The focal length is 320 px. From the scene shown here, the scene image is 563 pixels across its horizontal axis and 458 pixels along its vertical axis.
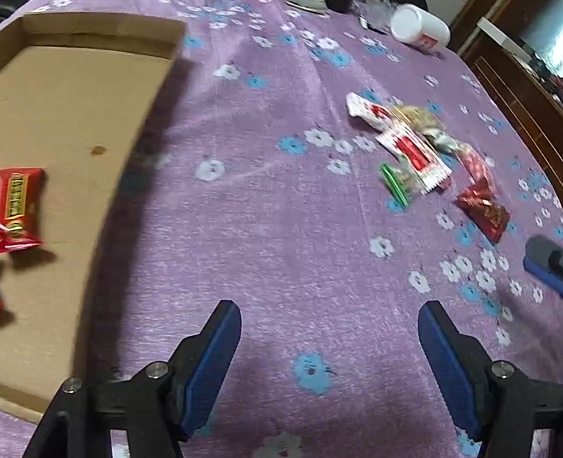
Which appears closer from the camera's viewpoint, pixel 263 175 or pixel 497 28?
pixel 263 175

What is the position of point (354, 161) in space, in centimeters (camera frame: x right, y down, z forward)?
(6.4, -6.0, 26.8)

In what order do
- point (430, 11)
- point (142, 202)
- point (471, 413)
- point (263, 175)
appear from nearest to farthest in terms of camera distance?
1. point (471, 413)
2. point (142, 202)
3. point (263, 175)
4. point (430, 11)

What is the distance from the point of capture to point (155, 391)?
0.226 ft

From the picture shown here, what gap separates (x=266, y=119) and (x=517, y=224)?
0.323m

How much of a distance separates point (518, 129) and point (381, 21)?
2.617 ft

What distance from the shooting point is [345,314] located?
0.185 m

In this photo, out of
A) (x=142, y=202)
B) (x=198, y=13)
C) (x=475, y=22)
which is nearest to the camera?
(x=142, y=202)

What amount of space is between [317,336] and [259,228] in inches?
2.96

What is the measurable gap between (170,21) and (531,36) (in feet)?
5.620

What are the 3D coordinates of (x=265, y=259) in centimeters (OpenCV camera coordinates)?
(-1.0, 1.8, 18.9)

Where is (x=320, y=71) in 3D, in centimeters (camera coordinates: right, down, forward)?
(4.0, -18.2, 33.5)

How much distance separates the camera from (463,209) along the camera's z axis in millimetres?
285

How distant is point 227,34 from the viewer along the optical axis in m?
0.316

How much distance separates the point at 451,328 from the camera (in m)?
0.088

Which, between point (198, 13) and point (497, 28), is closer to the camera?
point (198, 13)

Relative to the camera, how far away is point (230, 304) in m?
0.115

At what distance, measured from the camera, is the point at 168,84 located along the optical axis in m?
0.242

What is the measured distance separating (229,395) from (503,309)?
243 millimetres

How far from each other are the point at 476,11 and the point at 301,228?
1801 mm

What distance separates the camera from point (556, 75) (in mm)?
875

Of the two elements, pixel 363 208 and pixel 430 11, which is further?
pixel 430 11

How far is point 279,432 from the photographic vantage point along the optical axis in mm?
134
